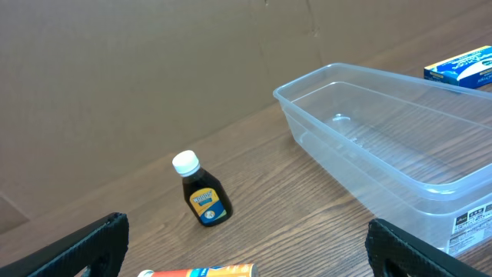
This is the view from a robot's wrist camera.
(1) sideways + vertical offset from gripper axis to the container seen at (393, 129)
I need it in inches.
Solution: It's 8.6 in right and 3.0 in down.
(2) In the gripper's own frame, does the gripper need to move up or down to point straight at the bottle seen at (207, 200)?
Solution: You'd move down.
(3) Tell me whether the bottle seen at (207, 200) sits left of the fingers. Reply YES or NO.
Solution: YES
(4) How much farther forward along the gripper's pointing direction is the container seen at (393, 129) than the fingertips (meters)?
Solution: 0.267 m from the fingertips.
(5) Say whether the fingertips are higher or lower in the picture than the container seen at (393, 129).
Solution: The fingertips are lower in the picture.
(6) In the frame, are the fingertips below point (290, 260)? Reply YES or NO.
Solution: NO.
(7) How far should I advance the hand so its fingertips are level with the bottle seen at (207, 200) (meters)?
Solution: 0.187 m from the fingertips.
